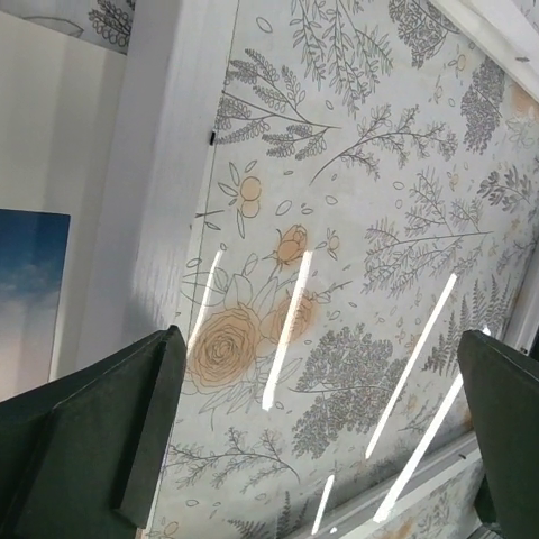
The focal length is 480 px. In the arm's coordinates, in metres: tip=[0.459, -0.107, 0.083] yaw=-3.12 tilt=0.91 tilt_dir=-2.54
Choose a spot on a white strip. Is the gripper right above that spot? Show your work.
White strip: pixel (446, 292)
Where the gripper would land: (196, 272)
Offset right in the image ≈ 0.207 m
Offset up in the image ≈ -0.084 m
Image right, in the arm's axes = (cos(yaw), sin(yaw)) = (cos(-3.12), sin(-3.12)) = (-1.000, -0.022)
Image up, in the arm's axes = (-sin(yaw), cos(yaw)) = (0.022, -1.000)
Move = offset right × image right + offset up × image up = 0.207 × (-1.000, -0.022) + (-0.084) × (0.022, -1.000) = (-0.209, 0.079) m
Target = tip + move = (0.459, -0.107) + (-0.209, 0.079) = (0.250, -0.028) m
Distance to move = √((-0.209)² + 0.079²) = 0.223 m
Lined up (within 0.02 m)? 0.223 ≥ 0.02, so no
